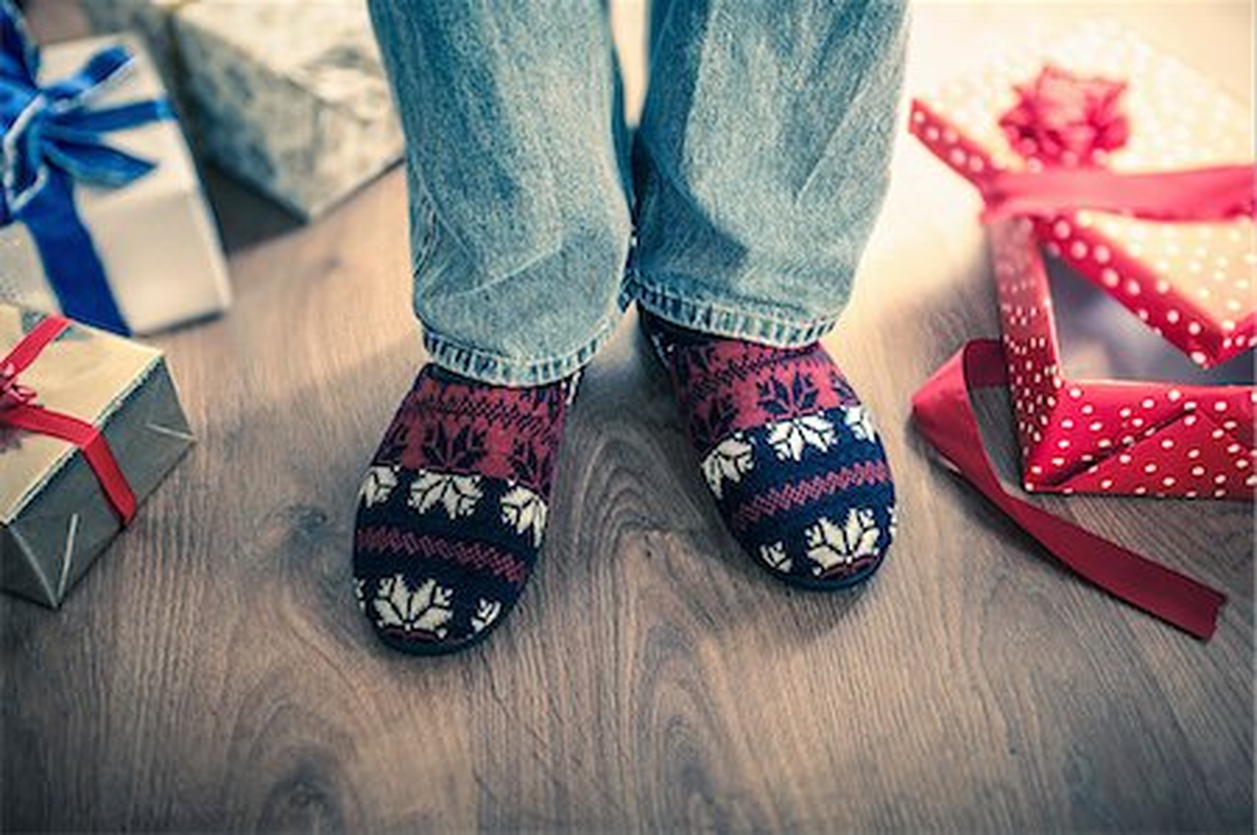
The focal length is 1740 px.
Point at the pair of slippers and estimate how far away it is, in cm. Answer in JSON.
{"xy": [506, 476], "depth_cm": 86.6}
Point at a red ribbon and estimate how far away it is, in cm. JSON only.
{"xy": [1043, 526], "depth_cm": 88.7}
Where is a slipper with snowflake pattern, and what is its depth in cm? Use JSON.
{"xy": [456, 509], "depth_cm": 85.4}
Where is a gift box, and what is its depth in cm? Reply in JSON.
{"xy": [1101, 409], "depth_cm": 86.9}
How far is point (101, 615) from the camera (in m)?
0.860
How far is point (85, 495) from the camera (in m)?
0.847
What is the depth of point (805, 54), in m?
0.788
